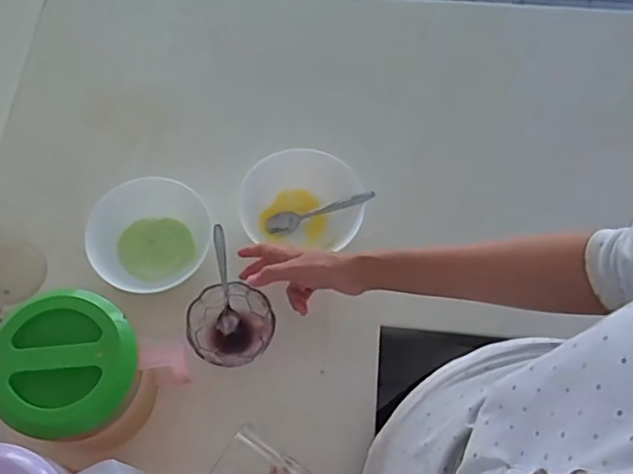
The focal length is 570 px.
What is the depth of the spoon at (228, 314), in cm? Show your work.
Opposite edges: (220, 224), (228, 336)
Real span parallel to the image plane ≈ 12.5 cm
Span in pixels = √((228 − 220)² + (336 − 224)²) = 112 px
Depth = focal length × real span / span in pixels = 570 × 12.5 / 112 = 63.6 cm
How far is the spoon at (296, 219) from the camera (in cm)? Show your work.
Opposite edges: (265, 223), (374, 196)
Real span parallel to the image plane ≈ 13.5 cm
Span in pixels = √((374 − 265)² + (223 − 196)²) = 112 px
Depth = focal length × real span / span in pixels = 570 × 13.5 / 112 = 68.7 cm
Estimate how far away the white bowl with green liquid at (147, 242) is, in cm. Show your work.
Opposite edges: (83, 236), (210, 236)
Real span parallel to the image plane ≈ 15.4 cm
Span in pixels = 210 − 83 = 127 px
Depth = focal length × real span / span in pixels = 570 × 15.4 / 127 = 69.1 cm
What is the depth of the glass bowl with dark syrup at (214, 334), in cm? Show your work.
Opposite edges: (185, 324), (275, 324)
Real span parallel to the image plane ≈ 10.2 cm
Span in pixels = 275 − 185 = 90 px
Depth = focal length × real span / span in pixels = 570 × 10.2 / 90 = 64.6 cm
